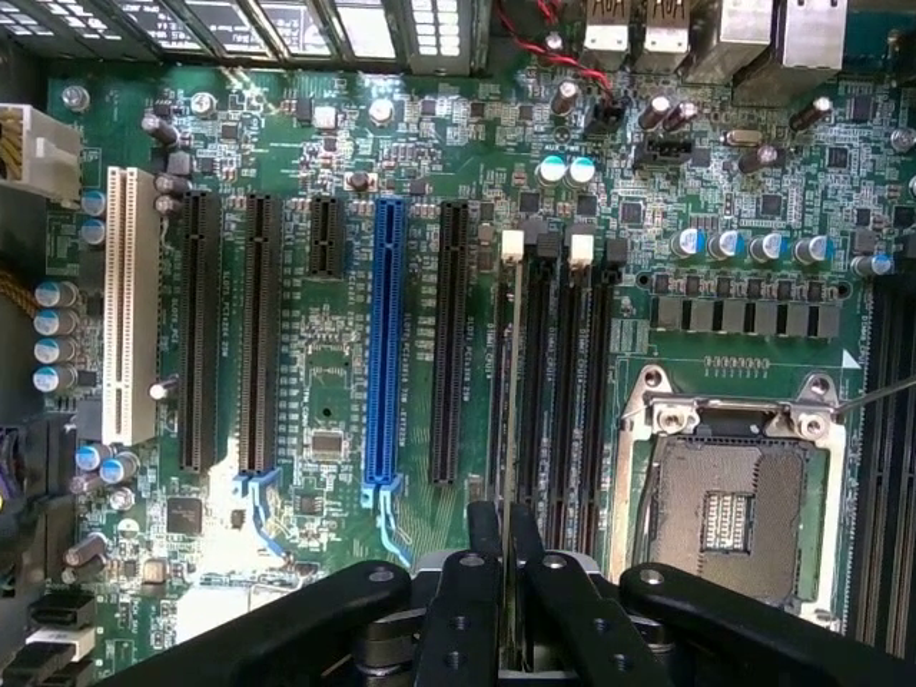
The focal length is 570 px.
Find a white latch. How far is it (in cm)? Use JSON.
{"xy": [511, 245], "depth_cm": 16.8}
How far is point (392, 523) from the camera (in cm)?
17.6
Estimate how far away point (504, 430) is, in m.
0.186
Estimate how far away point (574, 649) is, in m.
0.079
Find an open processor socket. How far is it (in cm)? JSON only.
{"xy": [729, 508], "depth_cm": 18.6}
